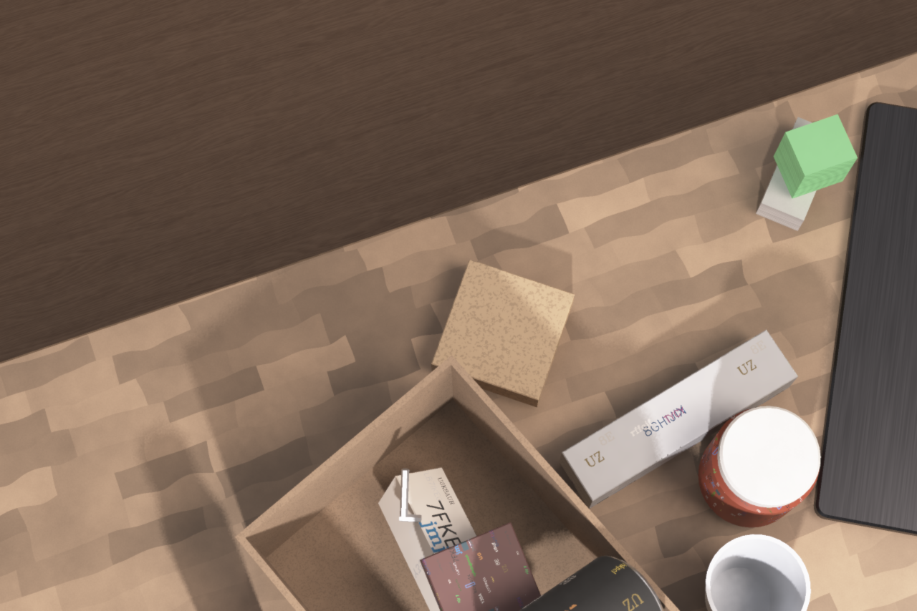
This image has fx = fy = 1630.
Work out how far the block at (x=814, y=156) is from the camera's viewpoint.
It's about 125 cm away.
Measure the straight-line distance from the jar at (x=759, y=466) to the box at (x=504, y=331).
23 cm or so.
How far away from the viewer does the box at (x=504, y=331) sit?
I'd say 127 cm.
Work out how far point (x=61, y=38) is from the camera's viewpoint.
Looks like 238 cm.
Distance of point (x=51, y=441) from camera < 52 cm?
no
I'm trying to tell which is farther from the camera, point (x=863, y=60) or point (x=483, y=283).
Farther: point (x=863, y=60)
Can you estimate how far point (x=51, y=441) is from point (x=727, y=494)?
Approximately 52 cm.
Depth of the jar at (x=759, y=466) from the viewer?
I'd estimate 117 cm.
